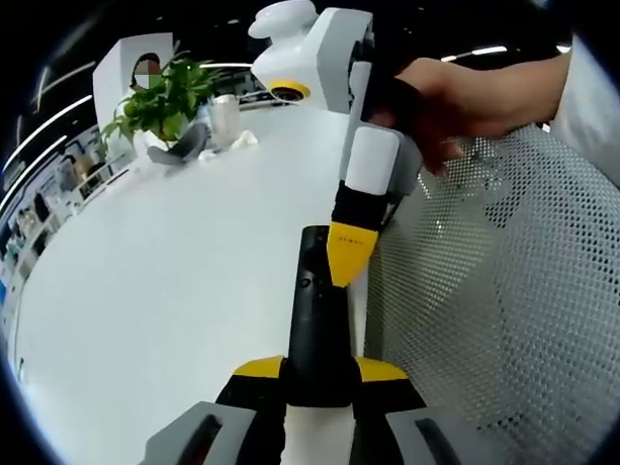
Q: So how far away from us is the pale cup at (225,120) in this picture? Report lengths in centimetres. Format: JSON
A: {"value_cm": 45}
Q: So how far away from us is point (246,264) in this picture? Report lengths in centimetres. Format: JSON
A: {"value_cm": 18}
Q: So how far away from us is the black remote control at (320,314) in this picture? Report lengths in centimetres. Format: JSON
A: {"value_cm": 12}
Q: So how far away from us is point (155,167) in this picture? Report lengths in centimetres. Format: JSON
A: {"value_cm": 52}
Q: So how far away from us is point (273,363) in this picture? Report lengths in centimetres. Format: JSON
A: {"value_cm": 9}
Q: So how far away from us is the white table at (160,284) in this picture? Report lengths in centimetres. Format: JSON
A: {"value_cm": 17}
